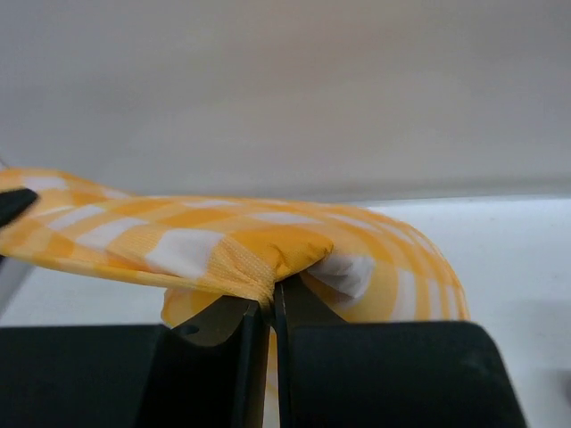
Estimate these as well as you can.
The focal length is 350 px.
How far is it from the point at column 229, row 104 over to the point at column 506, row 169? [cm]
42 centimeters
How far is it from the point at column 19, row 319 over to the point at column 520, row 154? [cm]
86 centimeters
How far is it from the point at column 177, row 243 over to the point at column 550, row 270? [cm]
53 centimeters
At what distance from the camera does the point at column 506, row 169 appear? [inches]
21 inches
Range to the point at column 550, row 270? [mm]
474 millimeters
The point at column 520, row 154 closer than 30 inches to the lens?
Yes
